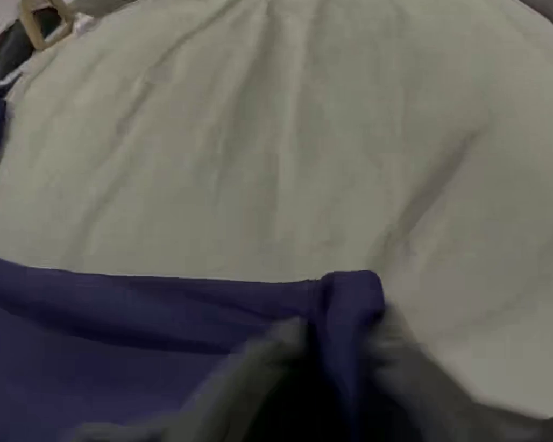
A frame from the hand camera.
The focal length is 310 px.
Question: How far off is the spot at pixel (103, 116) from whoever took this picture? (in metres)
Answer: About 0.249 m.

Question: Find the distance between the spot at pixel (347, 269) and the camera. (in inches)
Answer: About 4.9 in from the camera.

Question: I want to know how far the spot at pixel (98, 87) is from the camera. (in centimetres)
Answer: 29.5 cm or so.

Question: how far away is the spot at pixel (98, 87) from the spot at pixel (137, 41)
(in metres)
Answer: Looks like 0.116 m.

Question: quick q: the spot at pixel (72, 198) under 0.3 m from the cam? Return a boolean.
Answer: true

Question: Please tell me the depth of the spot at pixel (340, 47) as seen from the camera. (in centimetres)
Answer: About 22.0 cm from the camera.

